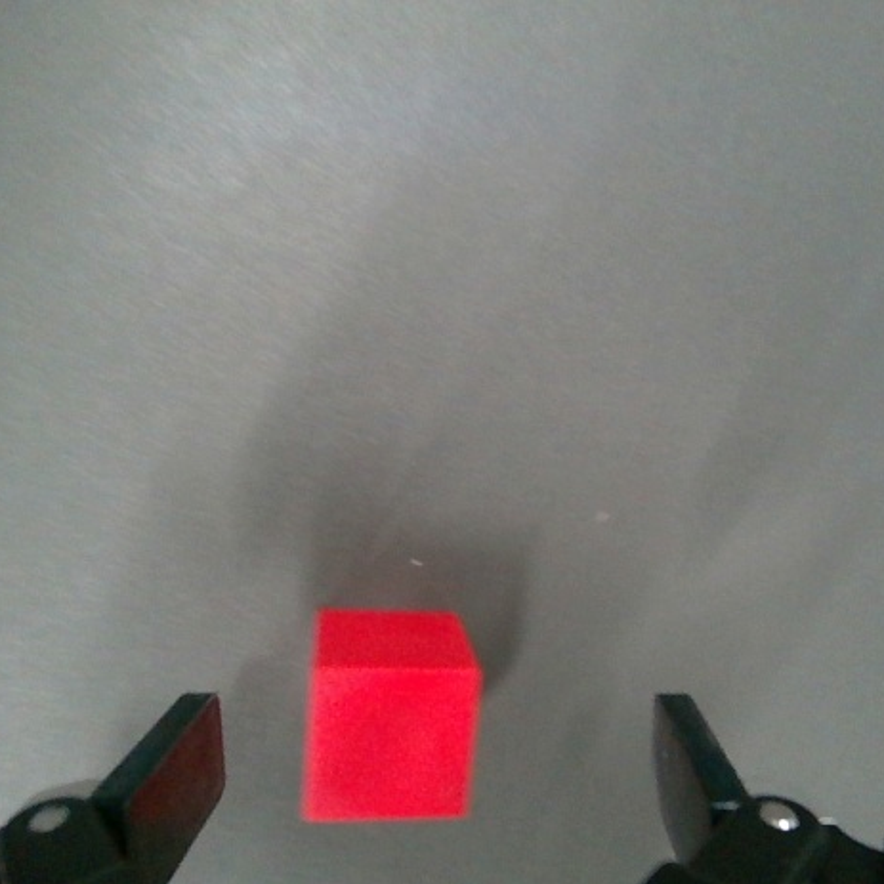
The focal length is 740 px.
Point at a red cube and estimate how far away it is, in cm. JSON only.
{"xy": [396, 692], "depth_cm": 14.5}
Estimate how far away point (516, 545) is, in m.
0.185
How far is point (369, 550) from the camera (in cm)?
17.9
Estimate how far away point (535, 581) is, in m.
0.187
